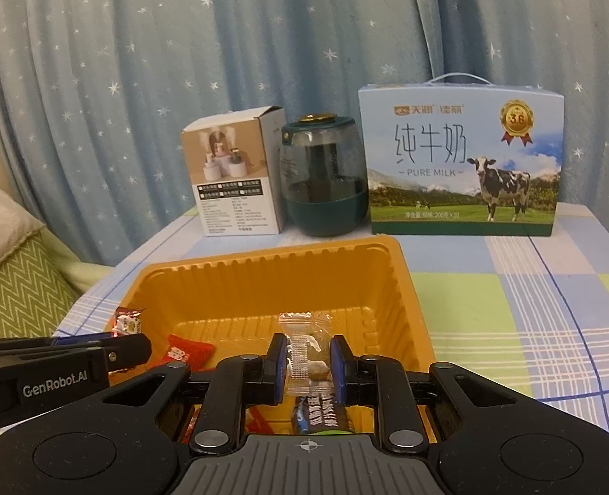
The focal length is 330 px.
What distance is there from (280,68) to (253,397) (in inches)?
25.65

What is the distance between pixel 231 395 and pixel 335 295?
258 millimetres

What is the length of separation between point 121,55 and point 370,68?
62.5 cm

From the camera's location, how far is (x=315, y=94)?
650 mm

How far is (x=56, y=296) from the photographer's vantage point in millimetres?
842

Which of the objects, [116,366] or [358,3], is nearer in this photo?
[116,366]

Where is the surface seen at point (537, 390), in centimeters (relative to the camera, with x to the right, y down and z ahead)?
(19.3, 11.6, 20.5)

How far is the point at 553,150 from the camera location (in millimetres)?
329

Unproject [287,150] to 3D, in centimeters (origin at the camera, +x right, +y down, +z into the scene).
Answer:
(-2.3, -13.1, 43.5)

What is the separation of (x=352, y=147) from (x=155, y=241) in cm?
38.5

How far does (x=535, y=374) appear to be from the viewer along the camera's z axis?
21.9cm

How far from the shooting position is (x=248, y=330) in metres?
0.329

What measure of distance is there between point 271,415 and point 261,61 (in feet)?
2.020

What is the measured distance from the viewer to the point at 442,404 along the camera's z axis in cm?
7.2

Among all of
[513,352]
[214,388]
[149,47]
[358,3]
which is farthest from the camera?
[149,47]

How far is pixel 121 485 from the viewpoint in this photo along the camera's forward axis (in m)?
0.038

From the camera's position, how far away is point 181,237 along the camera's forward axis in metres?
0.566

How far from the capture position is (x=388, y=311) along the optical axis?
0.269m

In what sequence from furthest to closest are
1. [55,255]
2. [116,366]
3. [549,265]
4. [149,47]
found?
[55,255]
[149,47]
[549,265]
[116,366]

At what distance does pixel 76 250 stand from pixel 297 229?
1.058 m

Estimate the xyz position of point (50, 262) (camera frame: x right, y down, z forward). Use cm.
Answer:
(-85.6, 4.0, 87.8)

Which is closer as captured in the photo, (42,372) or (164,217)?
(42,372)

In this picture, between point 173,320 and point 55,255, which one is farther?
point 55,255
